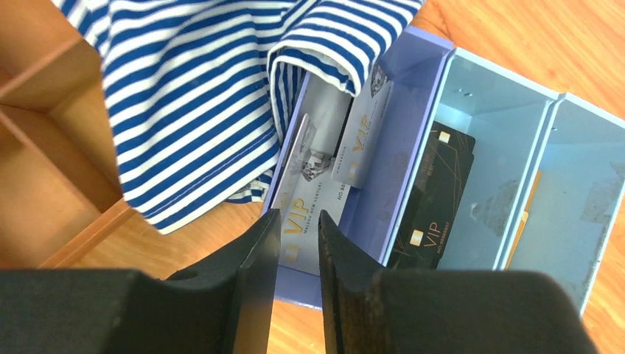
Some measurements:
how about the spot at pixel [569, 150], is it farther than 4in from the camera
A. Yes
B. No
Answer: A
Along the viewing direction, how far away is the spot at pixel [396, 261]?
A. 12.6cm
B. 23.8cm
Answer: B
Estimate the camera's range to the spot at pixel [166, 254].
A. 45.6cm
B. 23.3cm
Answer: B
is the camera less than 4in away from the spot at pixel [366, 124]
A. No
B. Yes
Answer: A
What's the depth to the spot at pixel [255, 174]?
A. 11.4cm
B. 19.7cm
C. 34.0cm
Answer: B
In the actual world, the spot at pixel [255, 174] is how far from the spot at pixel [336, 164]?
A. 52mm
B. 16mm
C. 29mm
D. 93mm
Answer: A
